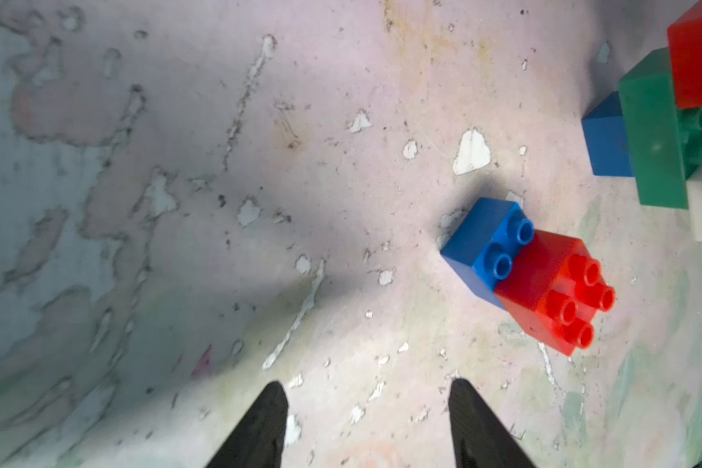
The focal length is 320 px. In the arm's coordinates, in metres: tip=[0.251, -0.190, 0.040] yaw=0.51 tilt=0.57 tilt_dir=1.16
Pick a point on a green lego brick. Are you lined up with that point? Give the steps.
Green lego brick: pixel (673, 137)
Going straight down, the gripper lands at: (334, 337)
Gap right in the image ≈ 0.135 m
Gap up in the image ≈ 0.070 m
Image right, in the arm's axes = (cos(yaw), sin(yaw)) = (cos(0.51), sin(0.51)) = (0.873, 0.488)
Image up, in the arm's axes = (-sin(yaw), cos(yaw)) = (-0.488, 0.873)
Move = gap right × image right + gap up × image up = 0.135 × (0.873, 0.488) + 0.070 × (-0.488, 0.873) = (0.084, 0.127) m
Goal = tip + move = (0.251, -0.190) + (0.084, 0.127) = (0.335, -0.063) m
Length of the move = √(0.084² + 0.127²) = 0.152 m
Lined up (within 0.02 m)? 0.152 ≥ 0.02, so no
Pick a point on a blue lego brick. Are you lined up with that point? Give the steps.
Blue lego brick: pixel (496, 231)
Going straight down, the gripper lands at: (334, 337)
Gap right in the image ≈ 0.058 m
Gap up in the image ≈ 0.036 m
Image right, in the arm's axes = (cos(yaw), sin(yaw)) = (cos(0.51), sin(0.51)) = (0.873, 0.488)
Image up, in the arm's axes = (-sin(yaw), cos(yaw)) = (-0.488, 0.873)
Move = gap right × image right + gap up × image up = 0.058 × (0.873, 0.488) + 0.036 × (-0.488, 0.873) = (0.033, 0.060) m
Goal = tip + move = (0.251, -0.190) + (0.033, 0.060) = (0.284, -0.130) m
Length of the move = √(0.033² + 0.060²) = 0.068 m
Lined up (within 0.02 m)? 0.068 ≥ 0.02, so no
